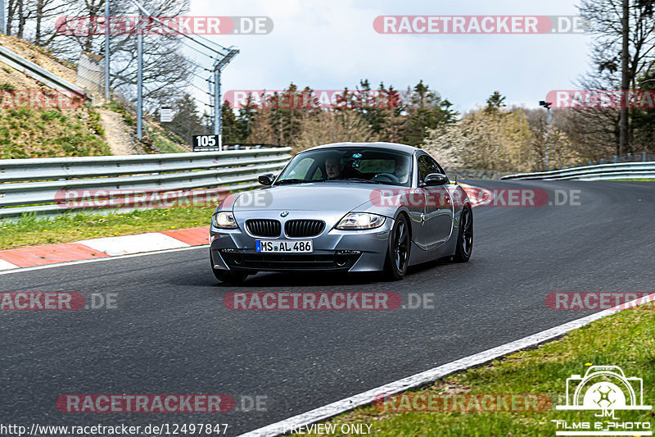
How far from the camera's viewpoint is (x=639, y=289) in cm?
807

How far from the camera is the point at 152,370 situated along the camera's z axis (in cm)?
509

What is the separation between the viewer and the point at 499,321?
6629mm

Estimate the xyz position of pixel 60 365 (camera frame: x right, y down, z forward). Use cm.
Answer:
(-164, 90, 523)

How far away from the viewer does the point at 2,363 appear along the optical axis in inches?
207

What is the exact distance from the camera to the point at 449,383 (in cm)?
476

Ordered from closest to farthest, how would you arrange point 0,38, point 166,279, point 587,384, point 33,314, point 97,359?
1. point 587,384
2. point 97,359
3. point 33,314
4. point 166,279
5. point 0,38

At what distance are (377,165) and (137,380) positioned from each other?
523cm

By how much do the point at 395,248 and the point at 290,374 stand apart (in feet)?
12.1

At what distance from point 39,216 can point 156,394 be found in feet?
31.5

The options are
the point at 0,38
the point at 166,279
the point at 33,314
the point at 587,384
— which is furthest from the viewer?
the point at 0,38

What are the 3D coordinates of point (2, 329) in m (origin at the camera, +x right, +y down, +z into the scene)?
(-2.41, 0.82, 6.34)

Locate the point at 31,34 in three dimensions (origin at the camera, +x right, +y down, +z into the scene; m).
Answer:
(-15.66, -9.75, 45.22)

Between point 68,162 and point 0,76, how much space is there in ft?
60.7

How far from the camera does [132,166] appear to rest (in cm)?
1531

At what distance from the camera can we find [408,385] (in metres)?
4.70

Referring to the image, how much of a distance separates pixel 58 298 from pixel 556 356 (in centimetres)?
455

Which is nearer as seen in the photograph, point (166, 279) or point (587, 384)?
point (587, 384)

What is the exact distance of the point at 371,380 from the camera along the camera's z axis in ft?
16.0

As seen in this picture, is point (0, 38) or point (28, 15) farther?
point (28, 15)

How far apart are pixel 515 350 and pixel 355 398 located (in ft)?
5.05

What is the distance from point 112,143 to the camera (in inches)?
1267

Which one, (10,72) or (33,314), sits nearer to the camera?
(33,314)
